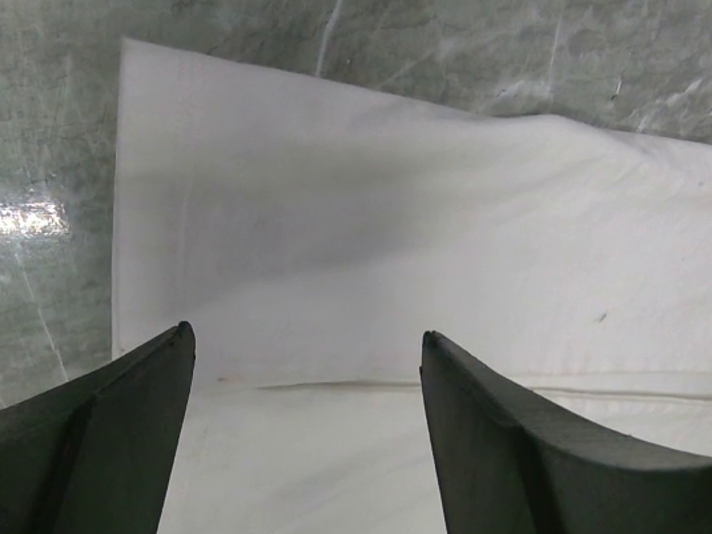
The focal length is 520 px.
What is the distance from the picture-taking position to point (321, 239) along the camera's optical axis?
19.4 centimetres

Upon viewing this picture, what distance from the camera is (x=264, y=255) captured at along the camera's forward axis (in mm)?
188

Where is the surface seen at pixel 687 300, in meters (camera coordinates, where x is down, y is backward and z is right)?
(0.018, -0.290, 0.179)

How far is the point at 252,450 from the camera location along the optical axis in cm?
22.3

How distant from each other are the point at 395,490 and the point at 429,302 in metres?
0.11

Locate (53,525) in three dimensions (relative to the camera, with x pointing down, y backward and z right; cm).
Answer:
(3.8, -7.2, -4.4)

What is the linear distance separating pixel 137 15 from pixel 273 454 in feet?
0.58

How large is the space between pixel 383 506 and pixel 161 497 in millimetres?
177

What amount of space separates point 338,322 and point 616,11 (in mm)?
159

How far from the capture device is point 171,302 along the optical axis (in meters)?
0.18

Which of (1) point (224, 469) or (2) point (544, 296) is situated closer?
(1) point (224, 469)

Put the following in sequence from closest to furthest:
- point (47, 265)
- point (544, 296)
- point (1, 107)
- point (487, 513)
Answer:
point (487, 513) < point (1, 107) < point (47, 265) < point (544, 296)

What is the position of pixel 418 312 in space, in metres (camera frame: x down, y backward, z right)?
(0.019, -0.226, 0.027)

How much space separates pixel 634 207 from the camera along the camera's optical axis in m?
0.24

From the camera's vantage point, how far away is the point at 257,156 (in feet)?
0.57

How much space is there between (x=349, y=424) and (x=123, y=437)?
0.497ft

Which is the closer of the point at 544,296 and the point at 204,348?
the point at 204,348

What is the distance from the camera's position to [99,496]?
0.09 metres

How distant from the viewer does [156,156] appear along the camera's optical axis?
0.16m

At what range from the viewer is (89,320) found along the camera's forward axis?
0.17 m

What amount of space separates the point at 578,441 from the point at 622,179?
19.0 cm

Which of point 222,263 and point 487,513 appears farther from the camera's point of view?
point 222,263

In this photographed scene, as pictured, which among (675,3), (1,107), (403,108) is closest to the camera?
(1,107)
